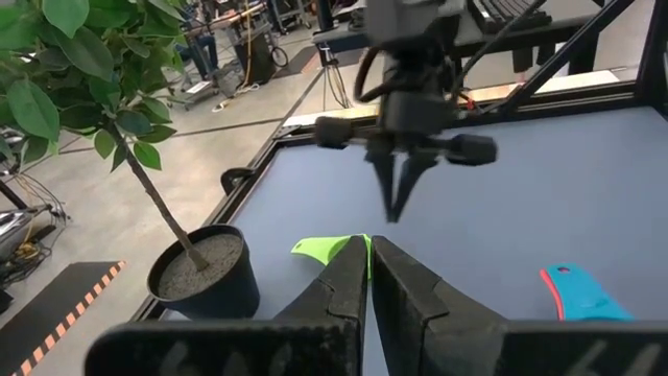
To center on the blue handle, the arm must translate right.
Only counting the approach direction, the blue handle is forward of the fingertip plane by 13.9 centimetres.
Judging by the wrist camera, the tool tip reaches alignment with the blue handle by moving down.
